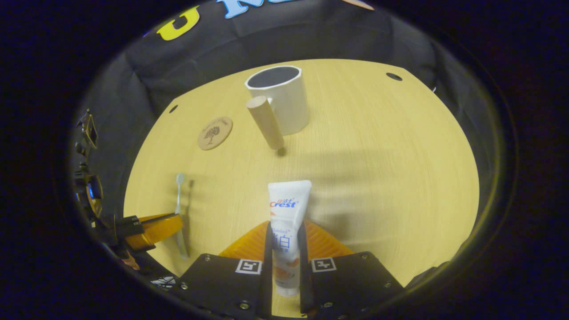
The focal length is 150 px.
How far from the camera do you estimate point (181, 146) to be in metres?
0.29

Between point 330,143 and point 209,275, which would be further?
point 330,143

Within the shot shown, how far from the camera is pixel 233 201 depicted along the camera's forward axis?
7.85 inches

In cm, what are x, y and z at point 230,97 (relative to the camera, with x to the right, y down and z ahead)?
(-13.6, -23.5, 32.8)

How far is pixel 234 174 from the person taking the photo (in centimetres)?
21.9

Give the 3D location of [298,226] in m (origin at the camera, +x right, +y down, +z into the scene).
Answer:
(0.016, 0.054, 0.125)

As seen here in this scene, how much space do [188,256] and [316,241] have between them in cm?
22.5

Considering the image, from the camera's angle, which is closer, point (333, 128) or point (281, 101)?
point (281, 101)

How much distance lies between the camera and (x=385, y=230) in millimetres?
136

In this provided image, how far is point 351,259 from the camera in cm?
6.5

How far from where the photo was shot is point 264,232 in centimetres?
12.0

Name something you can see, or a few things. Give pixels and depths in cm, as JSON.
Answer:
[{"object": "white cup", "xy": [281, 99], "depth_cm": 15.6}, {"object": "white toothpaste tube", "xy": [287, 209], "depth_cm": 13.0}, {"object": "wooden peg handle", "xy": [266, 122], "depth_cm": 14.3}, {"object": "toothbrush", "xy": [179, 198], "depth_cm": 21.1}]

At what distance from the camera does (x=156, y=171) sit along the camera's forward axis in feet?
0.91

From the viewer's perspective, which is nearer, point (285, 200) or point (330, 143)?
point (285, 200)

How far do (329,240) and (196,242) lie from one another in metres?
0.20

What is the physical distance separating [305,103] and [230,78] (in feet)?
1.41

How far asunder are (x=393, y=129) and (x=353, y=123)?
0.08m

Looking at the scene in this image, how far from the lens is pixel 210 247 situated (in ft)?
0.57
